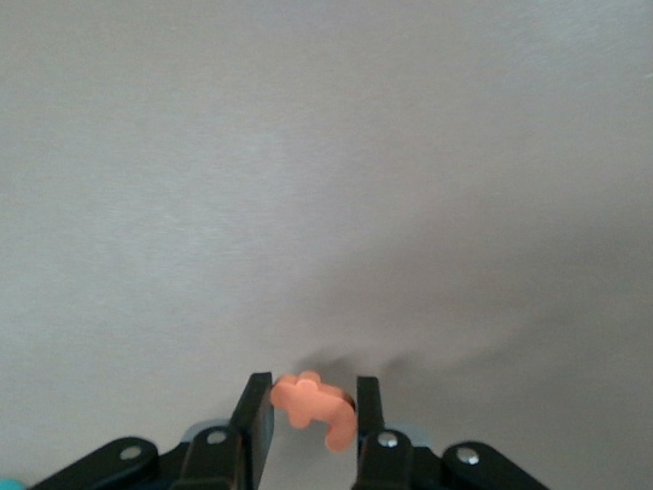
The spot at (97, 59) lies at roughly 19.9 centimeters from the camera.
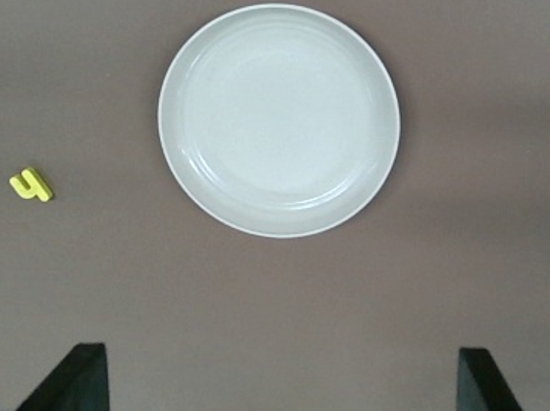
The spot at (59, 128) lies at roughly 54.1 centimeters from the camera.
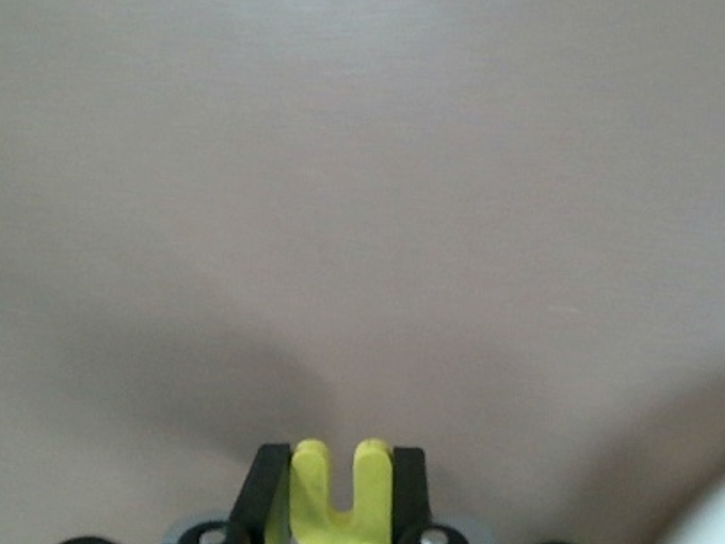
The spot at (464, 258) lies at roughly 18.7 centimeters from the camera.
